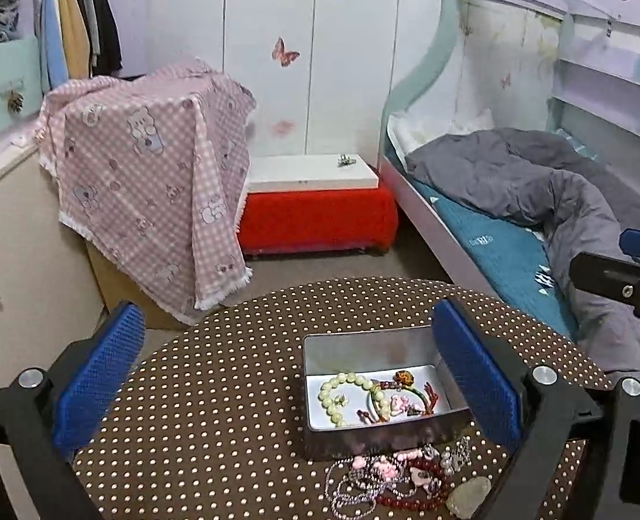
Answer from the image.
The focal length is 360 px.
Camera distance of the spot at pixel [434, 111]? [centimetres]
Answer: 165.6 cm.
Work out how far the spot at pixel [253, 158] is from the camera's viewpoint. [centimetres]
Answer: 161.6 cm.
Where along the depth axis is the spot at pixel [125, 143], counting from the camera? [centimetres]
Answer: 81.8 cm.
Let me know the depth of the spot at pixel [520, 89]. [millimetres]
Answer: 1655 mm.
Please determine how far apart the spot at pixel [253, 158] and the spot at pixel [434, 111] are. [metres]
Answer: 0.947 m.
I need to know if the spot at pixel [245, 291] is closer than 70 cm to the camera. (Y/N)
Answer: N.
